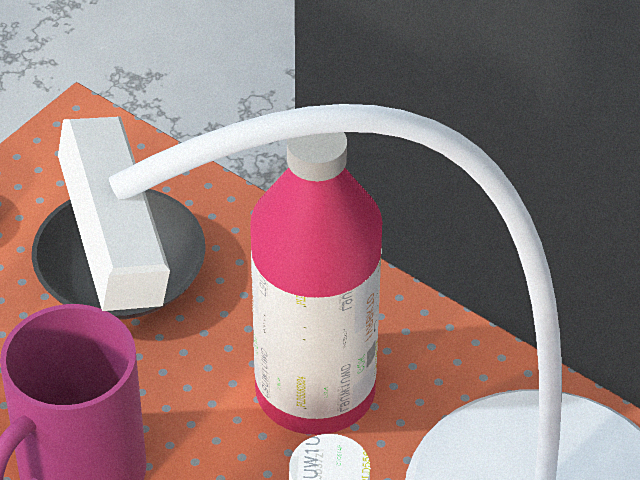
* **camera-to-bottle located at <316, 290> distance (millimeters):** 1081
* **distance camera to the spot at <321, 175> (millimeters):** 1045
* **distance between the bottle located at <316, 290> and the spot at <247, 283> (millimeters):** 171
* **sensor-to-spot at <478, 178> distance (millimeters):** 914
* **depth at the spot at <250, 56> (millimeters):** 2277
